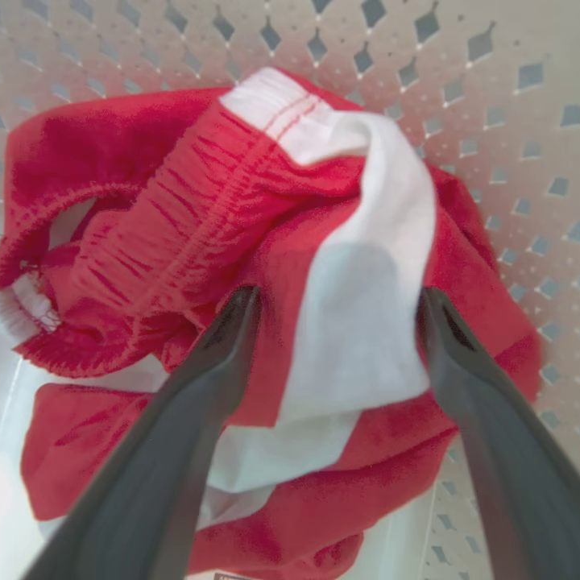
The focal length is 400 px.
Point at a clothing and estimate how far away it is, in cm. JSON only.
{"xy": [265, 188], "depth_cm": 9.4}
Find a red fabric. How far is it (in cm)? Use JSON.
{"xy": [211, 220], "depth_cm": 9.4}
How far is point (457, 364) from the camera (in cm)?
7.9
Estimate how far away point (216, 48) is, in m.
0.105
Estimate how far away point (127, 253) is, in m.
0.098
